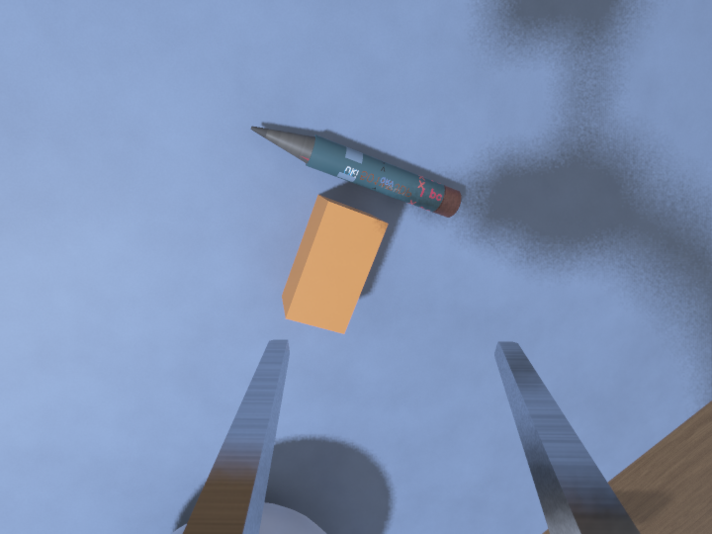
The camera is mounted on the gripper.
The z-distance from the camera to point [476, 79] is 235 millimeters.
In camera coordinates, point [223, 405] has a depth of 253 millimeters.
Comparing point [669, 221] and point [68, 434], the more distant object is point [669, 221].
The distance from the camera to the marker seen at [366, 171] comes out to 216 millimeters.
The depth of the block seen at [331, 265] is 207 millimeters.
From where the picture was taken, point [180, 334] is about 234 millimeters away.
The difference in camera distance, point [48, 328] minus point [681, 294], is -106 millimeters.
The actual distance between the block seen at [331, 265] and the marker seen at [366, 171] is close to 56 millimeters.
